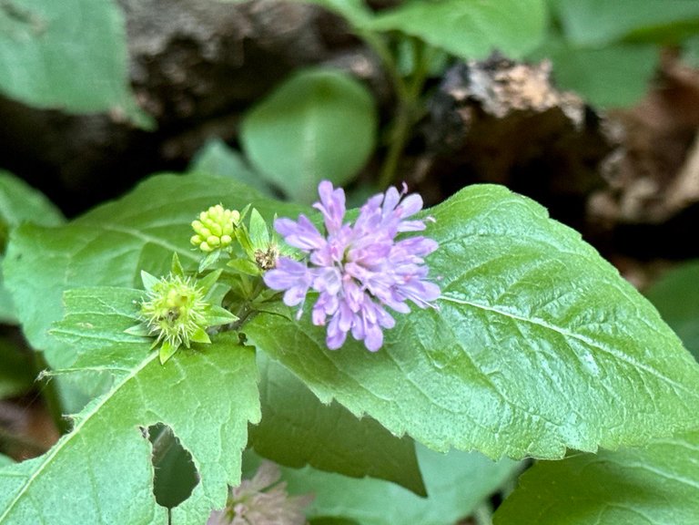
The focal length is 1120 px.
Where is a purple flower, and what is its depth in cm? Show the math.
Pixel: (357, 264)
Opposite edges: (284, 297), (426, 237)
Size in the image = √((426 − 284)² + (297 − 237)²) = 154 px
Real size ≈ 2.9 cm
Distance = focal length × real size ÷ size in the image = 1120 × 2.9 ÷ 154 = 21.1 cm
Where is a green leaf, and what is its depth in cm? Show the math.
Pixel: (327, 434)
Opposite edges: (261, 401), (421, 479)
Size in the image = √((421 − 261)² + (479 − 401)²) = 178 px
Real size ≈ 3.9 cm
Distance = focal length × real size ÷ size in the image = 1120 × 3.9 ÷ 178 = 24.5 cm
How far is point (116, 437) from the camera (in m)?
0.212
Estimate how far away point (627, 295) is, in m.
0.227
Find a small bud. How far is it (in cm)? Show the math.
Pixel: (175, 311)
Opposite edges: (174, 275), (175, 348)
Size in the image = √((175 − 174)² + (348 − 275)²) = 73 px
Real size ≈ 1.4 cm
Distance = focal length × real size ÷ size in the image = 1120 × 1.4 ÷ 73 = 21.5 cm
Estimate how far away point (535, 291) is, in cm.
22.7
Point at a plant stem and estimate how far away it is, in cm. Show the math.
Pixel: (406, 113)
Opposite edges: (382, 188), (424, 44)
Size in the image = √((424 − 382)² + (188 − 44)²) = 150 px
Real size ≈ 5.2 cm
Distance = focal length × real size ÷ size in the image = 1120 × 5.2 ÷ 150 = 38.8 cm
